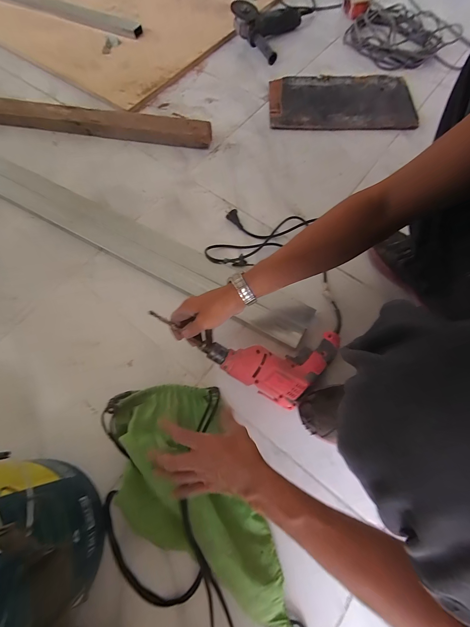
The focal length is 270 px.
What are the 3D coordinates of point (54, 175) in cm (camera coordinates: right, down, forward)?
(-50.6, -38.7, 75.1)

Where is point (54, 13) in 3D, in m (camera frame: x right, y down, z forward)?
(-0.680, -1.127, 1.006)

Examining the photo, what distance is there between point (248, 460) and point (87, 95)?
1203mm

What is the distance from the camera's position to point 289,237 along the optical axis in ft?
2.211

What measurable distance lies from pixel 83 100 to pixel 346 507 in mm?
1343

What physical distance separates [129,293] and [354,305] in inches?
20.57

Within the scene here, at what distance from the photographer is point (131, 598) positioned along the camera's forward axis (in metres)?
0.448

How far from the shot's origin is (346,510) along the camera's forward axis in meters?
0.451

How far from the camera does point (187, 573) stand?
1.435 feet

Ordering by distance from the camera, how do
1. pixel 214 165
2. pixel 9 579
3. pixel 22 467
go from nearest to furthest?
pixel 9 579
pixel 22 467
pixel 214 165

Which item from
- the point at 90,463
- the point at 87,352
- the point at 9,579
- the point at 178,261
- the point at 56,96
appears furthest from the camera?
the point at 56,96

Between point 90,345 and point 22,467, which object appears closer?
point 22,467

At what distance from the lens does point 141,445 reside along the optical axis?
17.30 inches

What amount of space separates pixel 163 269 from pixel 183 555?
547 millimetres

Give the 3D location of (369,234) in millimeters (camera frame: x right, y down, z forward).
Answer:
(198, -116, 395)

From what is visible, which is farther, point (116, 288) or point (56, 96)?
point (56, 96)

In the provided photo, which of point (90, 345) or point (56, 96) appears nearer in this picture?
point (90, 345)

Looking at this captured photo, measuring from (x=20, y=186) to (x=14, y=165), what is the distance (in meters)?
0.085

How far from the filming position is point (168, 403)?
0.513 meters

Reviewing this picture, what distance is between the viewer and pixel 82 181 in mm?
741

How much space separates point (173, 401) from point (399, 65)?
49.94 inches

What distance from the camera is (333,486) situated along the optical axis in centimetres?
46.8

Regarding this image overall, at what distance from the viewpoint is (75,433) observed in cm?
51.9
